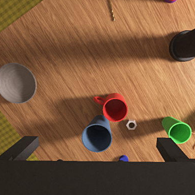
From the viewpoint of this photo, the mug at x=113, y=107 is 45.1 centimeters away.
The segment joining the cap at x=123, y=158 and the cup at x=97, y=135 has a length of 13.7 centimeters.
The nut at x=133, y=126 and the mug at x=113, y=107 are 9.6 centimeters apart.
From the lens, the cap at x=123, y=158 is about 47.3 centimeters away.
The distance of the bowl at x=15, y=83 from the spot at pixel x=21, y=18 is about 20.4 centimeters.
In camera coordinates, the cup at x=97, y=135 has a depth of 44.4 centimeters.
